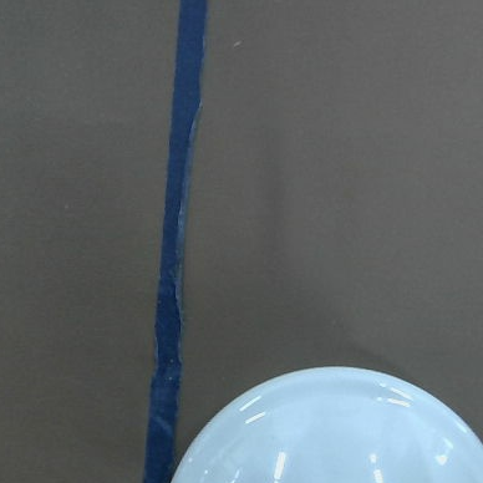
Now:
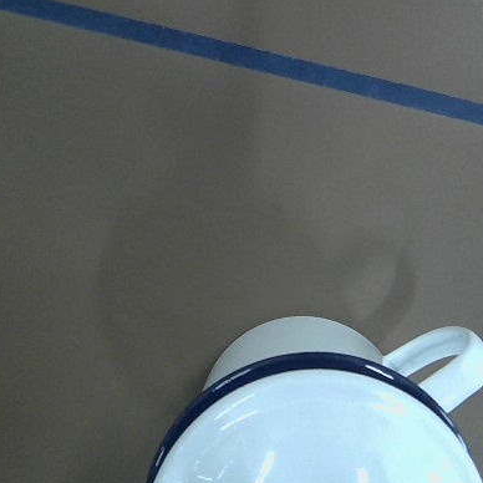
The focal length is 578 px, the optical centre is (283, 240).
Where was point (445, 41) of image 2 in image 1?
out of view
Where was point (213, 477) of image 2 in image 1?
moved
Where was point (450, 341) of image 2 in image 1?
out of view
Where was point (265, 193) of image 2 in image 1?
out of view
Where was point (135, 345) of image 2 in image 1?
out of view
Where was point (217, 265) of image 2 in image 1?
out of view
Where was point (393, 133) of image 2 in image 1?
out of view
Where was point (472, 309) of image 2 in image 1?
out of view
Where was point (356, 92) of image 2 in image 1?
out of view
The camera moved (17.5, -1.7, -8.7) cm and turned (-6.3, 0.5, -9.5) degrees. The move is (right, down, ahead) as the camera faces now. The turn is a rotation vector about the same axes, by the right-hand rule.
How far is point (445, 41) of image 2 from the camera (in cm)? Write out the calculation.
Same point in image 1: out of view, so can't triangulate
Depth ≈ 27.1 cm
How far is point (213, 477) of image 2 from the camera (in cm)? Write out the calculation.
Same point in image 1: it moved, so can't triangulate
Depth ≈ 16.2 cm
